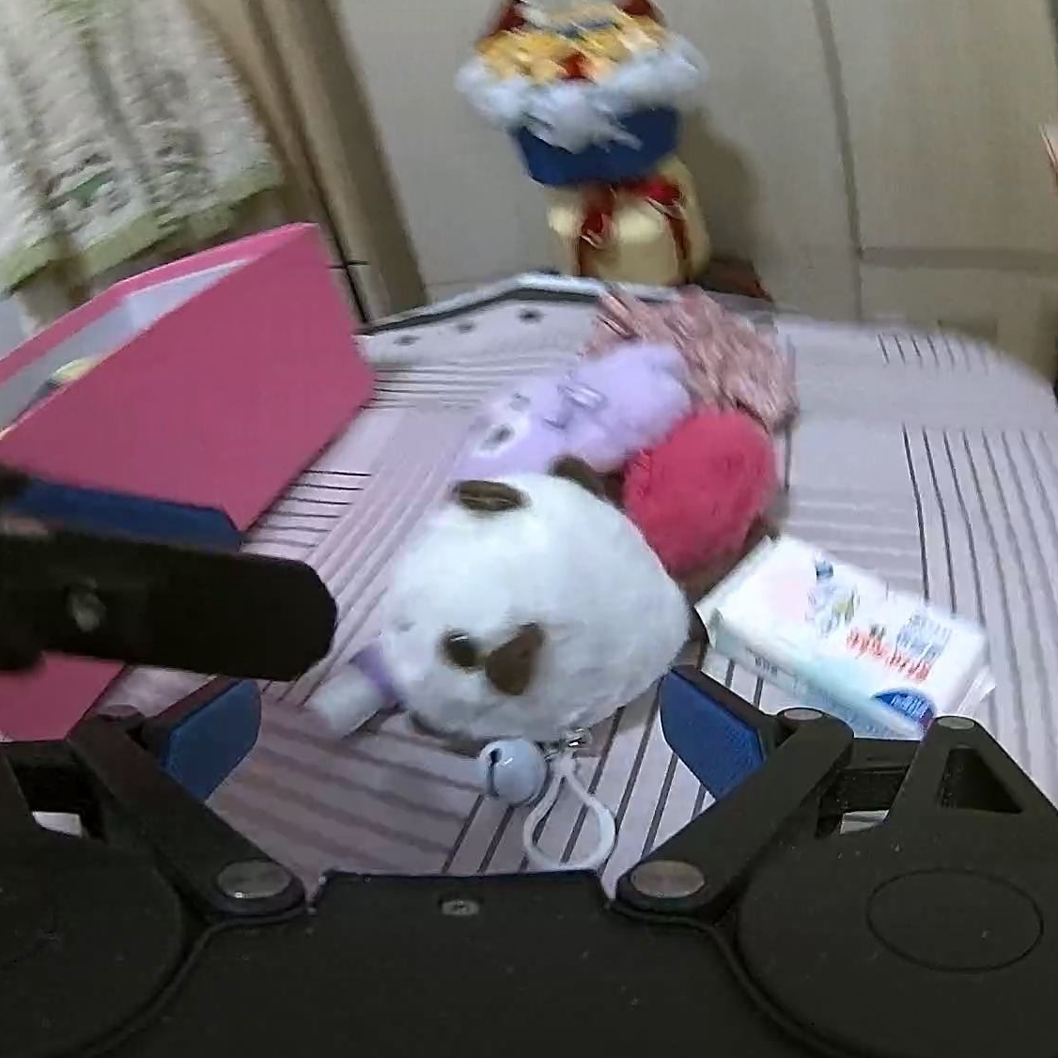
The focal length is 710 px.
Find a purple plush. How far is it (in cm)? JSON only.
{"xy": [622, 400], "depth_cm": 25.4}
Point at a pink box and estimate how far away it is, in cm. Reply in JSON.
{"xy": [231, 366], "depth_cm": 31.2}
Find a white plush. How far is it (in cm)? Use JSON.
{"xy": [565, 566], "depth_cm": 16.1}
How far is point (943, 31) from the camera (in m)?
0.576
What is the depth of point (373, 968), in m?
0.048
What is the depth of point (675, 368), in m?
0.256
